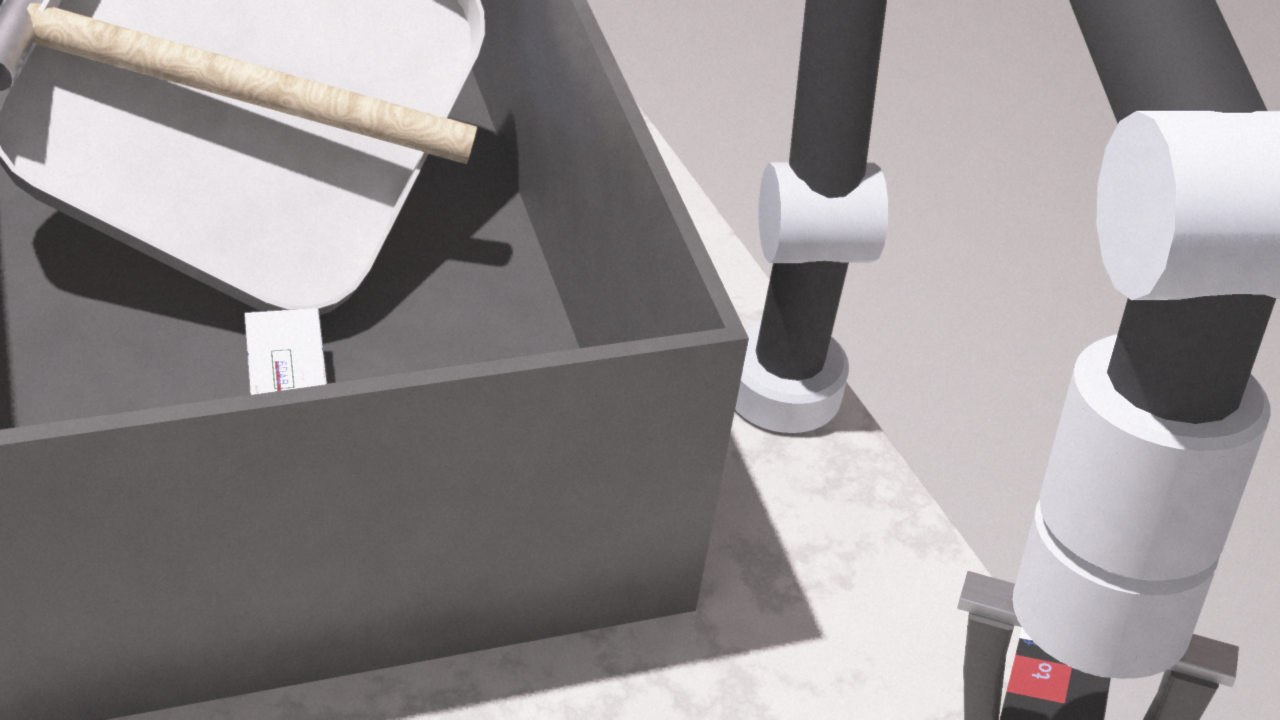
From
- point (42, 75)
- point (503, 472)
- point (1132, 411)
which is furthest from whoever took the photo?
point (42, 75)

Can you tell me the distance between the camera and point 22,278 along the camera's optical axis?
1180 mm

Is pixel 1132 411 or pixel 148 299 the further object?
pixel 148 299

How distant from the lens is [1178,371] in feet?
1.912

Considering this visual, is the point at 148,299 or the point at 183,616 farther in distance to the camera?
the point at 148,299

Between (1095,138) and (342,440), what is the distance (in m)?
2.367

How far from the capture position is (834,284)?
3.562ft

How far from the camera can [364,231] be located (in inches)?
47.03

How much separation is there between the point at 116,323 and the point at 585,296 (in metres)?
0.302

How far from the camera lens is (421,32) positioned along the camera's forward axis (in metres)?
1.223

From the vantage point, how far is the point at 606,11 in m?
3.132

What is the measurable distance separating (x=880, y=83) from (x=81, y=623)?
234.8 centimetres

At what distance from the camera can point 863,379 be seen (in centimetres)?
254.4

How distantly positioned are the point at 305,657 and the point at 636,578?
0.607 feet

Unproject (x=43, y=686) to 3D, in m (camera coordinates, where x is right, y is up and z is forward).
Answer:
(-0.304, -0.166, 0.920)

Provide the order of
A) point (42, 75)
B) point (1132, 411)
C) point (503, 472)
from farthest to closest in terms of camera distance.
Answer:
point (42, 75), point (503, 472), point (1132, 411)

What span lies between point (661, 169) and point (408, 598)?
26.7cm

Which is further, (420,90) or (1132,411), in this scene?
(420,90)

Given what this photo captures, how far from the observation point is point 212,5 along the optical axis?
3.893 feet

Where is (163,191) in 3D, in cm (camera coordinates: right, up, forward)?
(-30.7, 10.8, 116.2)

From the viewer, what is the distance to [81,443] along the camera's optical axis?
809mm

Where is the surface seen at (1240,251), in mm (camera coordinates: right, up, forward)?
(181, 33, 545)

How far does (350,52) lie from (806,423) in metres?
0.392
